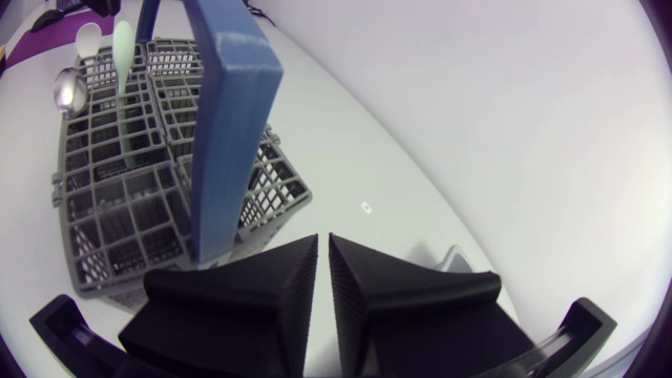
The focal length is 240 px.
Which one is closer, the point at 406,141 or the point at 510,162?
the point at 510,162

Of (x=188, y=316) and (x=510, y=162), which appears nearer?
(x=188, y=316)

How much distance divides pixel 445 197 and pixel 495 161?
6.20 inches

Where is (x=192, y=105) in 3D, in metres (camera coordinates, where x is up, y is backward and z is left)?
(0.050, -0.144, 0.094)

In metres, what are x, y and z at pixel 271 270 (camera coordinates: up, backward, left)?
(-0.023, -0.054, 0.013)

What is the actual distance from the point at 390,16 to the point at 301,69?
0.884 ft

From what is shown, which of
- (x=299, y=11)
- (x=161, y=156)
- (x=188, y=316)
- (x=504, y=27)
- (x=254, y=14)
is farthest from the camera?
(x=254, y=14)

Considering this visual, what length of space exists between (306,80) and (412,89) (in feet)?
0.838

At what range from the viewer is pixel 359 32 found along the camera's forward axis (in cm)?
55.2

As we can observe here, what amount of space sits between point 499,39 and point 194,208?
1.916 feet

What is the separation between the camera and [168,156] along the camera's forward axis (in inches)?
4.38

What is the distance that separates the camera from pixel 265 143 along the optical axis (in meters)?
0.158

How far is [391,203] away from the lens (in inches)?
15.86

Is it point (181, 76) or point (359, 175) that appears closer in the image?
point (181, 76)

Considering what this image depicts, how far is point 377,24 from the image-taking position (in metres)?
0.513

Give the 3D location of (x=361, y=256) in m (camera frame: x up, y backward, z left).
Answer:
(-0.024, -0.069, -0.011)

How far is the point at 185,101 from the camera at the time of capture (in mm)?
143

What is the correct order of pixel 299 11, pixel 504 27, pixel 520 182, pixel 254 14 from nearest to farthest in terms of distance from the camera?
1. pixel 504 27
2. pixel 520 182
3. pixel 299 11
4. pixel 254 14

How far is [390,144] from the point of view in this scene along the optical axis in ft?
1.789

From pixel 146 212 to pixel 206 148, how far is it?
2.93 inches

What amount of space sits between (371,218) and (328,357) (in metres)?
0.211

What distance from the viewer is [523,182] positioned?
40.2 cm

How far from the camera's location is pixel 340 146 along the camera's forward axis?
0.432 metres
